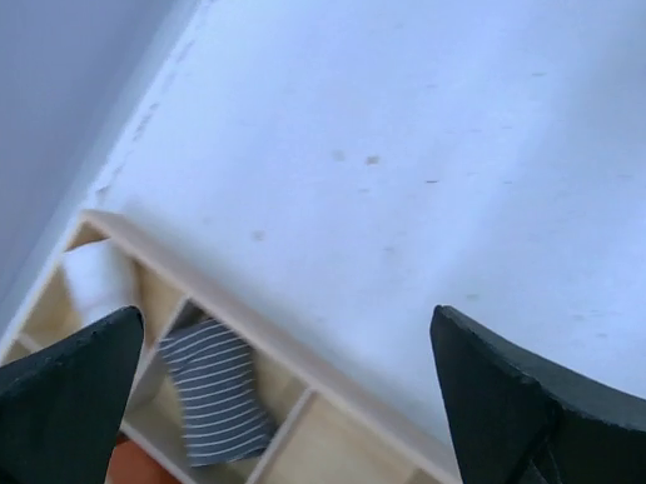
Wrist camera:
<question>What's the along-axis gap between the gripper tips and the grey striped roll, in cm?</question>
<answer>4.3</answer>
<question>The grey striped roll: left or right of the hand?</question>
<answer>left</answer>
